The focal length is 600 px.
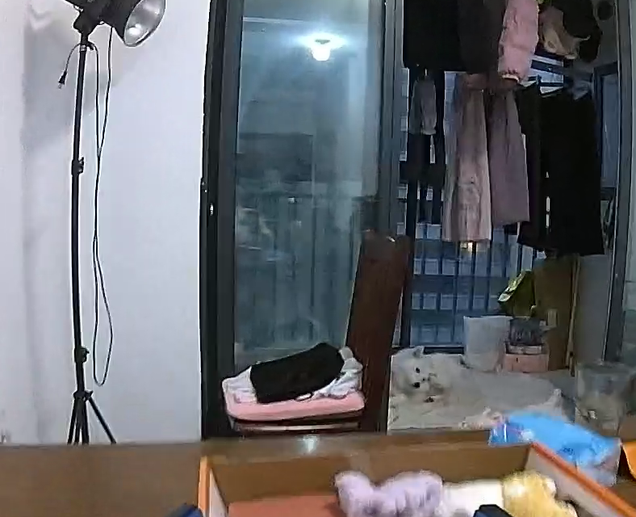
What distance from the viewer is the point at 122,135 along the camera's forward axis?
1839 millimetres

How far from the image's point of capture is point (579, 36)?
2.88 m

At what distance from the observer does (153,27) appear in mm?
1675

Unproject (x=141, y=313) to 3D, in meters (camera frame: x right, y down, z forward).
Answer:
(-0.569, 0.163, 1.888)

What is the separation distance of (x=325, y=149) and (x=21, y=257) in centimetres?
111.0

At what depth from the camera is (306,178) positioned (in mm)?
2164

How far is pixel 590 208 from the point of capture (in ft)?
10.94

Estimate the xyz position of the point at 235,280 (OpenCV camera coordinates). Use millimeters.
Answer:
(-288, 74, 2097)

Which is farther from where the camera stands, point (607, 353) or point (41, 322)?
point (607, 353)

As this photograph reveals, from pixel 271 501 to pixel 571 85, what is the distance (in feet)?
11.61

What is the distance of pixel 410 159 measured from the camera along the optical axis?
3.54 meters

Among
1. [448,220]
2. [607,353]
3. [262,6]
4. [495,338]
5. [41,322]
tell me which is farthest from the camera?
[495,338]

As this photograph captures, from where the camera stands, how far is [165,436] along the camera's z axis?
6.327ft

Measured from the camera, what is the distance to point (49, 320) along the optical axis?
1.84 metres

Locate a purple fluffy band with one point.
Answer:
[390, 499]

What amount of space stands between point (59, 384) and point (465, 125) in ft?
8.07

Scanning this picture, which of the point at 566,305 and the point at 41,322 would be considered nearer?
the point at 41,322

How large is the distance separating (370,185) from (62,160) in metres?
1.07
